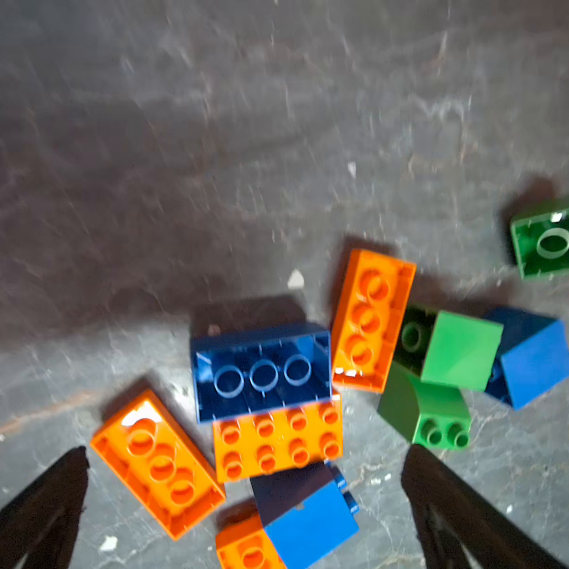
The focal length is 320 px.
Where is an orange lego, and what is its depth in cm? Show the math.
Position in the image: (146, 447)
Edges: (117, 413), (202, 519)
Size in pixels = √((202 - 117)² + (519 - 413)²) = 136 px
Real size ≈ 6.6 cm
Distance = focal length × real size / size in pixels = 320 × 6.6 / 136 = 15.5 cm
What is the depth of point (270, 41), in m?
0.146
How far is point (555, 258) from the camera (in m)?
0.171
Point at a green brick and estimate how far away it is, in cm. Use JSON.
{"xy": [554, 232], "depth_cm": 16.8}
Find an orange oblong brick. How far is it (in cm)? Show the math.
Position in the image: (275, 441)
Edges: (272, 411), (286, 469)
Size in pixels = √((286 - 272)² + (469 - 411)²) = 60 px
Real size ≈ 2.9 cm
Distance = focal length × real size / size in pixels = 320 × 2.9 / 60 = 15.5 cm
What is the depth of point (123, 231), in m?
0.145
